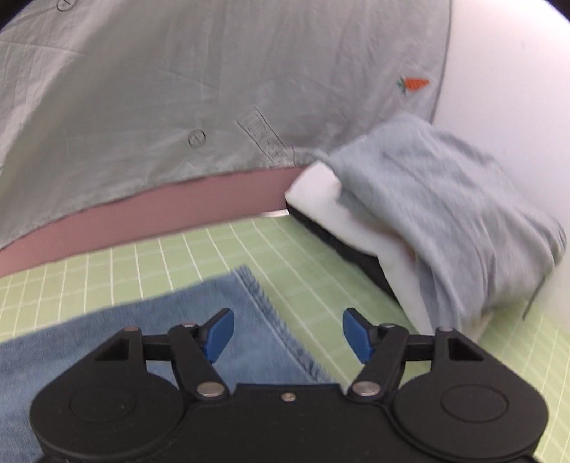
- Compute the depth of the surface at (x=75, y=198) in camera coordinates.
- About 282 millimetres
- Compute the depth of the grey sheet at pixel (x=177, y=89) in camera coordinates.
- About 289 millimetres
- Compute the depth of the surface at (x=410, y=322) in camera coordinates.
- About 289 millimetres
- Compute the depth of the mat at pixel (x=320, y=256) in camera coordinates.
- About 380 millimetres
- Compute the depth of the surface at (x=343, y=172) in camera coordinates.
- About 235 millimetres
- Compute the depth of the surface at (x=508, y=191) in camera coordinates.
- About 221 millimetres
